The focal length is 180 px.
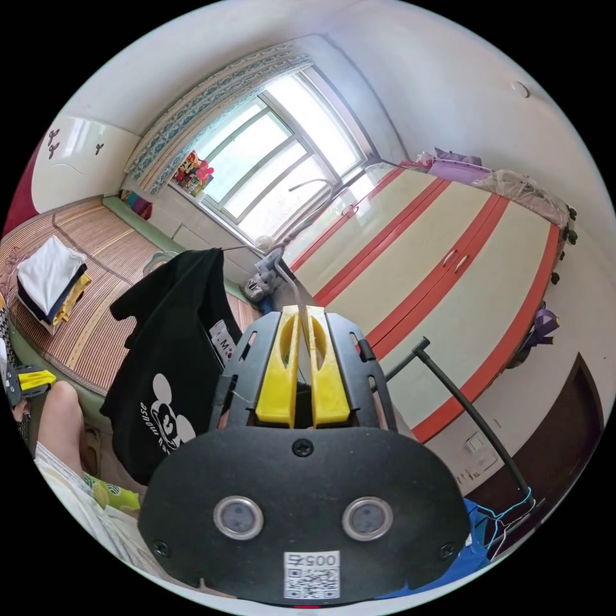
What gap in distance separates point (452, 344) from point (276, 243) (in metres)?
2.38

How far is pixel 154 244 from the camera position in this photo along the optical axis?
1.40 metres

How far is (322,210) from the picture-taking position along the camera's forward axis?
2.05 meters

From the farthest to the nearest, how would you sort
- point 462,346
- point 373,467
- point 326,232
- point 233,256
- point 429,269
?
point 233,256 > point 326,232 > point 429,269 > point 462,346 > point 373,467

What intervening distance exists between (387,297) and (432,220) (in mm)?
674

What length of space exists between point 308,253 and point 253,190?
140.2 cm

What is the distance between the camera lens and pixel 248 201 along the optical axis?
7.077 feet

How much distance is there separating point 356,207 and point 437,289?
1.23 metres

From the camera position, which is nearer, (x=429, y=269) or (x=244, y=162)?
(x=429, y=269)

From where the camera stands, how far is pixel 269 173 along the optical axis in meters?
2.03

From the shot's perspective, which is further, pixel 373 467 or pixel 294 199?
pixel 294 199

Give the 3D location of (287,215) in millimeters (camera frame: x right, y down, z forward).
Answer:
(-340, -1445, 2475)

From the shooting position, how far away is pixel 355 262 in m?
1.27

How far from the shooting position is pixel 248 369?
0.07 meters

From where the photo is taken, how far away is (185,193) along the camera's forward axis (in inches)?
60.70

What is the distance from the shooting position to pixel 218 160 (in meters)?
1.64

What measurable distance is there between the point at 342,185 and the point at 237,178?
5.020 feet

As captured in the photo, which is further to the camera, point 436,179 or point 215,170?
point 215,170

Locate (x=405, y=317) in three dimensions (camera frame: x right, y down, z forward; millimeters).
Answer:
(502, 26, 870)

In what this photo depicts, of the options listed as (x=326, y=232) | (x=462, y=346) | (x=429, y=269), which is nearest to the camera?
(x=462, y=346)

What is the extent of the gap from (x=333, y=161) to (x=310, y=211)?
0.89 metres

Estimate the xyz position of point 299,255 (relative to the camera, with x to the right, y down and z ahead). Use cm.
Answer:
(-10.8, -58.3, 180.3)

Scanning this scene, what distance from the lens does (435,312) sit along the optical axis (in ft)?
2.52
